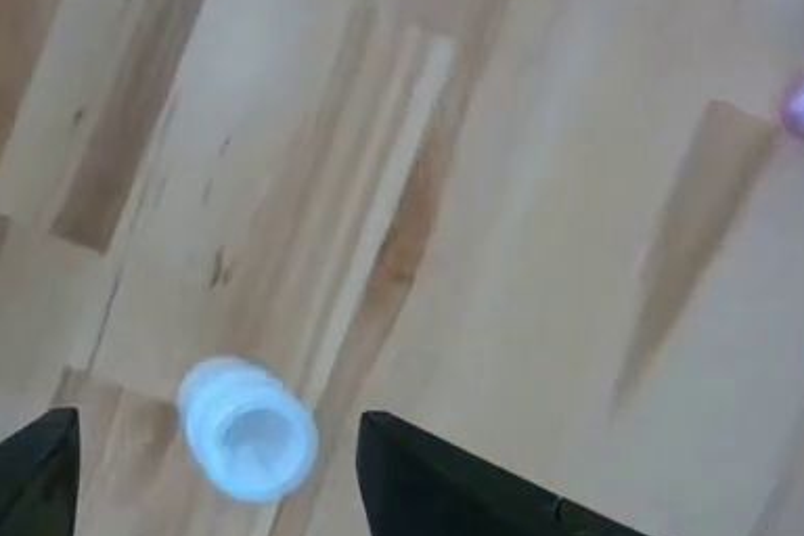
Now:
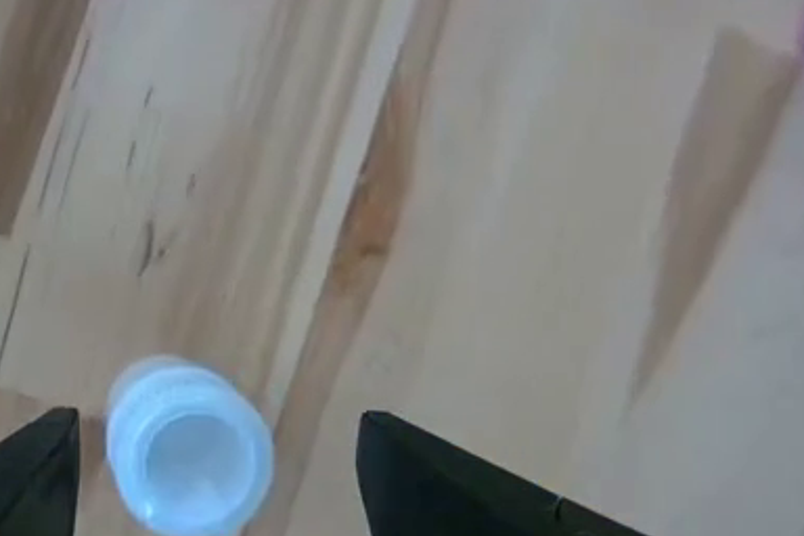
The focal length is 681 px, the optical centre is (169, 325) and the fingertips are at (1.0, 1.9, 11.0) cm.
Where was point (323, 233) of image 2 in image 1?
[360, 263]
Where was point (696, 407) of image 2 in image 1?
[670, 413]
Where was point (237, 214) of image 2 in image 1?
[291, 244]
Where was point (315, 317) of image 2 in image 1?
[350, 329]
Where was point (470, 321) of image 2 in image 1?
[479, 337]
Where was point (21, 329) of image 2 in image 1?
[114, 330]
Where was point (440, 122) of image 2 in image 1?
[464, 173]
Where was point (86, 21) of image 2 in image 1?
[174, 86]
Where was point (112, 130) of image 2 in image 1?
[192, 173]
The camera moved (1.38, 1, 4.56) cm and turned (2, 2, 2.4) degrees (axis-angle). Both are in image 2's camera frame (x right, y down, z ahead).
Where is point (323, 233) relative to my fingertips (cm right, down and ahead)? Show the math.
Match in image 1: (360, 263)
Lens distortion: small
With the camera's turn undone = (360, 263) rotated by (-2, -2, -2.4) degrees = (332, 280)
Shift in y = 280 - 233 = 47 px
Pixels from centre = 280 - 325 = -45 px
Depth = (focal length * move down - pixels from centre * move ahead) / shift = (681 * 1 - (-45) * 4.56) / 47 = (681 - (-205.2)) / 47 = 886.2 / 47 = 18.9 cm
Right of the camera = (x - centre x) * depth / focal length = (323 - 169) * 18.9 / 681 = 4.3 cm
Down from the camera = (y - centre y) * depth / focal length = (233 - 325) * 18.9 / 681 = -2.6 cm
Offset = (right, down, depth) - fingertips = (4.3, -2.6, 18.9) - (1.0, 1.9, 11.0) = (3.3, -4.5, 7.9) cm
Would closing now pinch that exact spot? no
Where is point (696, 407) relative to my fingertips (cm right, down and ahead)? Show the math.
Match in image 1: (670, 413)
Lens distortion: small
With the camera's turn undone = (670, 413) rotated by (-2, -2, -2.4) degrees = (640, 415)
Shift in x = 640 - 696 = -56 px
Pixels from centre = 640 - 169 = 471 px
Depth = (focal length * move right - pixels from centre * move ahead) / shift = (681 * 1.38 - 471 * 4.56) / (-56) = (939.78 - 2147.76) / (-56) = -1207.98 / (-56) = 21.6 cm
Right of the camera ≈ 17.0 cm
Down from the camera ≈ 2.6 cm
Offset = (right, down, depth) - fingertips = (17.0, 2.6, 21.6) - (1.0, 1.9, 11.0) = (16.0, 0.7, 10.6) cm
Would closing now pinch that exact spot? no
